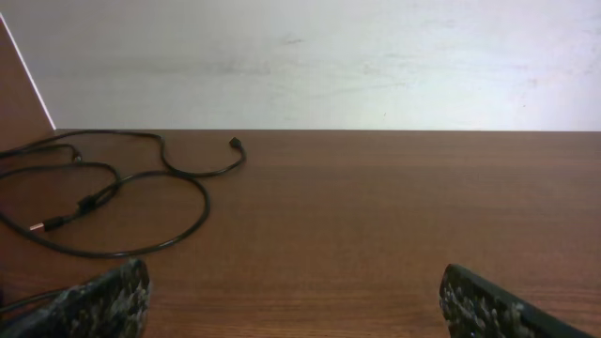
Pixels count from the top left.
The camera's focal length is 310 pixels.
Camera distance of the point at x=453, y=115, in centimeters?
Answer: ~60.3 centimeters.
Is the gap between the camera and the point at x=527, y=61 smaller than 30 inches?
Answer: Yep.
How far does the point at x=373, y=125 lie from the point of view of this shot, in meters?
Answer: ~0.622 meters.
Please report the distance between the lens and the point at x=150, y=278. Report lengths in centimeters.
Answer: ~30.4 centimeters.
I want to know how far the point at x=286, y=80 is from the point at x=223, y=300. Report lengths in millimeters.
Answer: ~423 millimeters.
